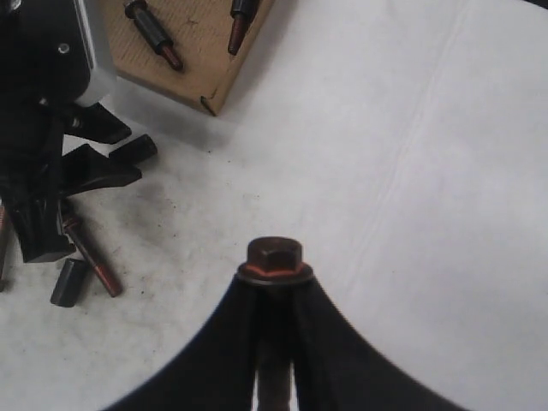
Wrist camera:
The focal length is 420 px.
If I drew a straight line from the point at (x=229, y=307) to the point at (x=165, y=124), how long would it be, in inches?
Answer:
About 11.0 in.
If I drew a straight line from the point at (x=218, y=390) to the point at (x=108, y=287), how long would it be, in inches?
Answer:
About 11.3 in.
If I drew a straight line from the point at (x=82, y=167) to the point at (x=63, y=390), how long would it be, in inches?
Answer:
About 7.0 in.
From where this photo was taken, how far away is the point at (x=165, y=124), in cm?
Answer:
Around 34.8 cm.
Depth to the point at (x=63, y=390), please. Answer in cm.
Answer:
31.8 cm from the camera.
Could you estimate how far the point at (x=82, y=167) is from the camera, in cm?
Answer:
Looks like 26.3 cm.
